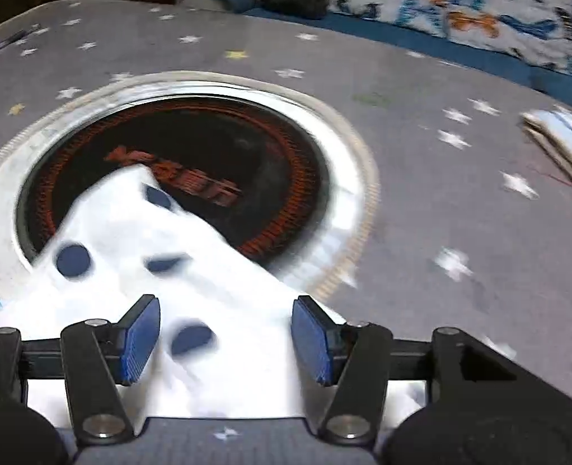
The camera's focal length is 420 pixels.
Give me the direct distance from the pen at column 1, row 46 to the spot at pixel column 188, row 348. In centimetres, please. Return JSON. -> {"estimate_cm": 61.9}
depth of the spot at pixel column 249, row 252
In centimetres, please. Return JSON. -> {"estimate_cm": 25.8}
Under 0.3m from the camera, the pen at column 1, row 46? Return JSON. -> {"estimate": false}
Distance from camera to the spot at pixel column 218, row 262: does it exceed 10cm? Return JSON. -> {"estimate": true}
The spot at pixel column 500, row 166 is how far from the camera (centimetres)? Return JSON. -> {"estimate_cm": 33.1}
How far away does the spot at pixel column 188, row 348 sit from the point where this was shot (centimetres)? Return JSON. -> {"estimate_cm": 17.0}
